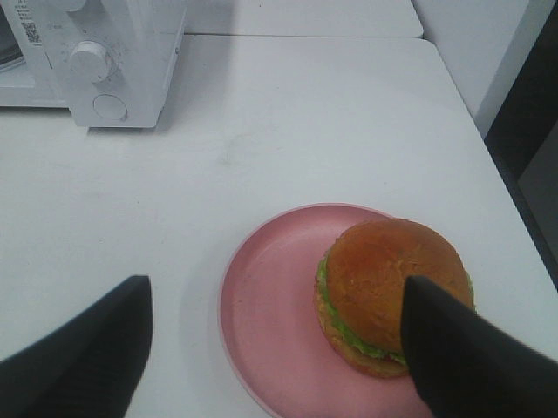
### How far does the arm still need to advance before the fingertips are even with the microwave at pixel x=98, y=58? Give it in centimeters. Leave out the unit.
35.0

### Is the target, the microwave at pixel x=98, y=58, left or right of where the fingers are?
left

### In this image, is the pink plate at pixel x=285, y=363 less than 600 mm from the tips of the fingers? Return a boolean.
True

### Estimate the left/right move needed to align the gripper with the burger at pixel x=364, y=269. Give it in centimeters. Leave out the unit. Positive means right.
+6.3

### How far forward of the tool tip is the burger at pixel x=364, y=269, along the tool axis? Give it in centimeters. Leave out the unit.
16.2

